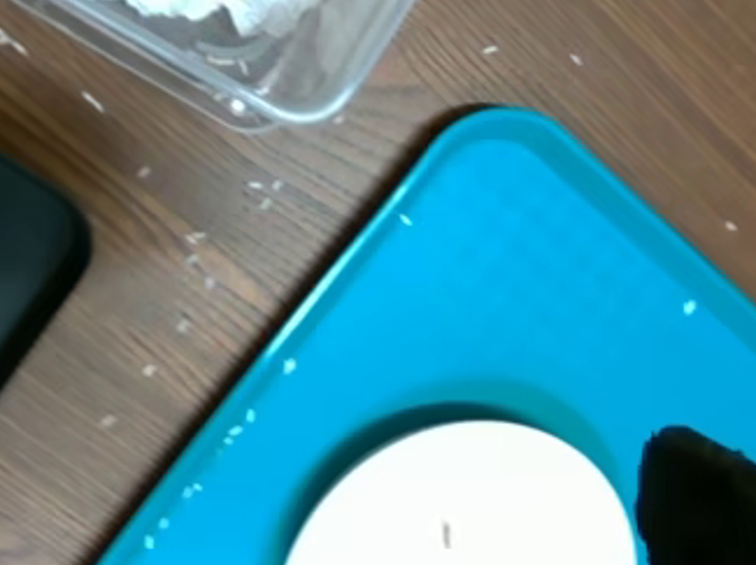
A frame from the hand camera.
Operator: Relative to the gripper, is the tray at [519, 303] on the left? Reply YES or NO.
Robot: NO.
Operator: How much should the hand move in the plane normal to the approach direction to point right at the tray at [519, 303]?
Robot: Right 12.0 cm; down 14.7 cm.
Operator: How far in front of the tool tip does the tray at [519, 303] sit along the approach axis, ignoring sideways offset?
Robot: About 24.5 cm.
